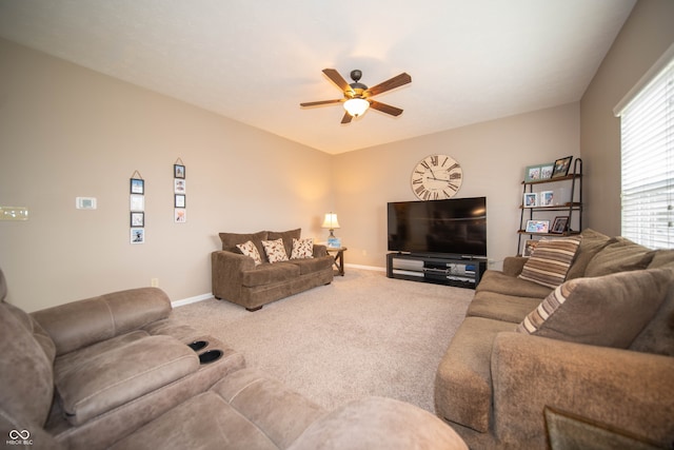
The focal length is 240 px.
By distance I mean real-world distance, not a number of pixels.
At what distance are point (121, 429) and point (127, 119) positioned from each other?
3198 millimetres

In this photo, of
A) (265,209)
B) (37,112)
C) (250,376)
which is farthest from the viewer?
(265,209)

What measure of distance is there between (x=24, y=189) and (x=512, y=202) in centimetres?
572

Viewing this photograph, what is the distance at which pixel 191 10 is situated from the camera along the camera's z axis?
179 centimetres

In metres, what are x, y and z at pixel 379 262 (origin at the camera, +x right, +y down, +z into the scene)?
(0.89, 0.79, 5.05)

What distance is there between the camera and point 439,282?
389cm

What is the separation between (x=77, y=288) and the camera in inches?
95.4

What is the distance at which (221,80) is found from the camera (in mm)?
2684

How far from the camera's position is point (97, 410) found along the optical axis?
0.69m

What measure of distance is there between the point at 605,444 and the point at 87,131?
3.96 m

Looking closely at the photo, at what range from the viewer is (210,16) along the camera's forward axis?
6.07 feet

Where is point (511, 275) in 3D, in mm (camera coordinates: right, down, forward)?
(1821, 528, 2520)

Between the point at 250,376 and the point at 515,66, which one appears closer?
the point at 250,376

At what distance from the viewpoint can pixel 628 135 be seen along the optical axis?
1.98 metres

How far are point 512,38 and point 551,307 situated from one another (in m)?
2.38

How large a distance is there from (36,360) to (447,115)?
14.3ft

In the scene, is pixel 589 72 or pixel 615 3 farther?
pixel 589 72

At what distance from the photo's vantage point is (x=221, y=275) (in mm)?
3172

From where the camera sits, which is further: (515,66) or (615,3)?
(515,66)

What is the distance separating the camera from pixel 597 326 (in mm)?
809

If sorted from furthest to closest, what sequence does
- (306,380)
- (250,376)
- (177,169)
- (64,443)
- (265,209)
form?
(265,209) → (177,169) → (306,380) → (250,376) → (64,443)

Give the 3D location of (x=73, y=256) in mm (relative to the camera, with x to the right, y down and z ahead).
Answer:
(-2628, 315, 2402)

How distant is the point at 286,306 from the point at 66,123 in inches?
115
